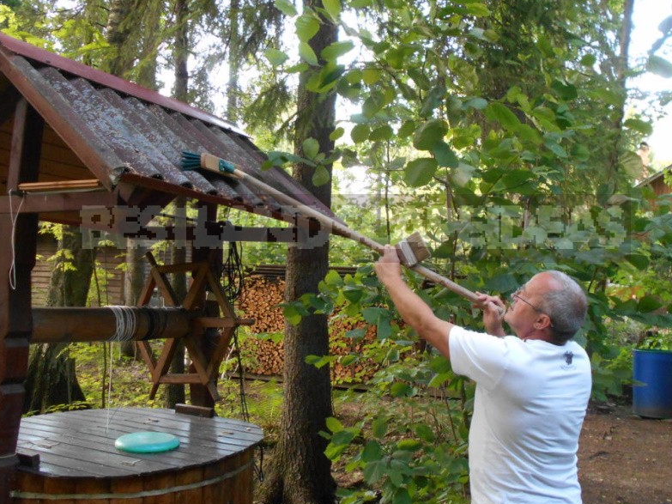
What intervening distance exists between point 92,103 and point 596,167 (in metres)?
4.97

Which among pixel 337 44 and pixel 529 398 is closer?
pixel 529 398

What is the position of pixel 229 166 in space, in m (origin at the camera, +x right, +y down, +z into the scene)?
(-0.52, -0.41, 3.36)

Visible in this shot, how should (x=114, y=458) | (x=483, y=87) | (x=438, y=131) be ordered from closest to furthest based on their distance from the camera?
(x=438, y=131) → (x=114, y=458) → (x=483, y=87)

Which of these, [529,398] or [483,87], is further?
[483,87]

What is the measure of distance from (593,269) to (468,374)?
4.25 feet

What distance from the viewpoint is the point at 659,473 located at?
802cm

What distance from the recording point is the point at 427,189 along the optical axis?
14.0ft

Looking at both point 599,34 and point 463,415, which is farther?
point 599,34

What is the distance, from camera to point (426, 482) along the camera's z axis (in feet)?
11.6

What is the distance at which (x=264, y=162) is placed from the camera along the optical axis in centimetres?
348

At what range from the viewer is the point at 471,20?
6.38 metres

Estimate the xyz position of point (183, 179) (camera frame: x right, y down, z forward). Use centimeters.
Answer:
(-66, -32, 299)

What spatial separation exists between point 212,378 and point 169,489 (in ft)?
3.34

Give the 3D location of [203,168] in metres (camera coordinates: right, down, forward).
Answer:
(-0.63, -0.40, 3.29)

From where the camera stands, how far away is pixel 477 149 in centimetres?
373

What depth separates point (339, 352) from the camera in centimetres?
1032

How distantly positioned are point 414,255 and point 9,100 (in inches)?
85.9

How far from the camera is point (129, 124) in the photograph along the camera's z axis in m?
3.24

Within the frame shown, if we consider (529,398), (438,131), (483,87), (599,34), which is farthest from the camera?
(599,34)

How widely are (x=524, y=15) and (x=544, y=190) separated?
2893 mm

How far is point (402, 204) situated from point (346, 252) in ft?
23.7

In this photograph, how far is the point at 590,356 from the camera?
3.99 meters
